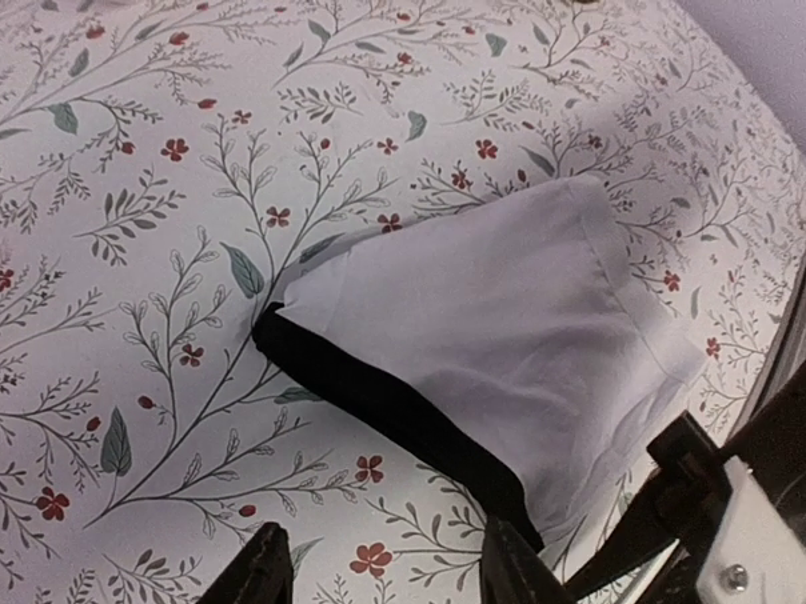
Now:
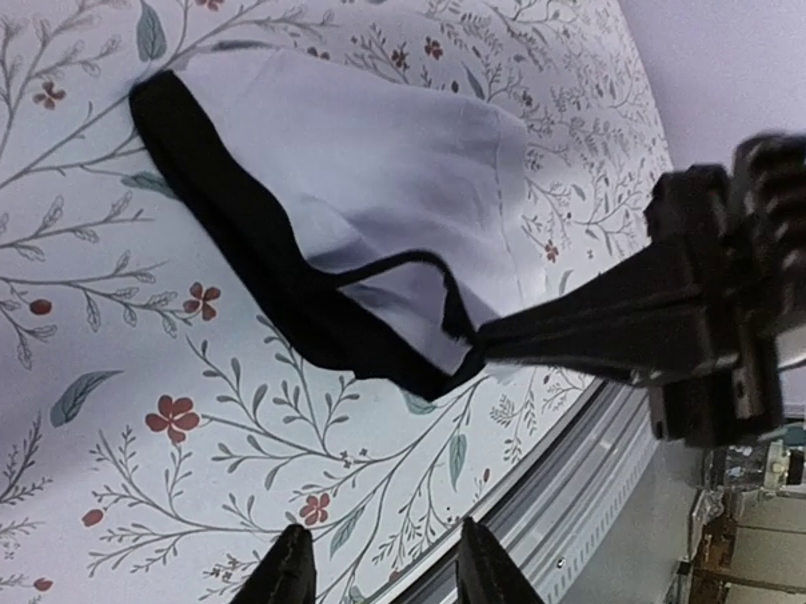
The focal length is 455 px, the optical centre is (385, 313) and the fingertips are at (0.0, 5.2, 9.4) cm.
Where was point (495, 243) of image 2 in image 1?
[609, 312]
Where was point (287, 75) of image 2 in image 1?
[367, 267]
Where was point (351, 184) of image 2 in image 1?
[458, 329]
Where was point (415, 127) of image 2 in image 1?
[496, 247]
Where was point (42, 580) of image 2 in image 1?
out of view
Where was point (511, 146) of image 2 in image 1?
[594, 210]
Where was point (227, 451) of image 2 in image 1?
[420, 572]
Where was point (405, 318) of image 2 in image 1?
[539, 428]
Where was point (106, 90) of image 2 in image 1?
[232, 334]
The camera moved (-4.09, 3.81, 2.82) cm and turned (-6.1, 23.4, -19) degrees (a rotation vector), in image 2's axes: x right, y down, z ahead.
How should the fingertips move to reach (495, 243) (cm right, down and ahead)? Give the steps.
In image 1: (609, 312)
Lens distortion: too large to triangulate
Depth by eye ≈ 26.2 cm
Right of the camera ≈ 6.5 cm
Down from the camera ≈ -4.2 cm
Offset = (right, down, depth) - fingertips = (6.5, -4.2, 26.2) - (0.0, 5.2, 9.4) = (6.5, -9.4, 16.8) cm
Between the fingers? no
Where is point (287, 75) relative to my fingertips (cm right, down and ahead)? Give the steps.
In image 1: (367, 267)
Lens distortion: too large to triangulate
Depth by eye ≈ 16.7 cm
Right of the camera ≈ -4.0 cm
Down from the camera ≈ -9.8 cm
Offset = (right, down, depth) - fingertips = (-4.0, -9.8, 16.7) - (0.0, 5.2, 9.4) = (-4.0, -15.0, 7.3) cm
Between the fingers? no
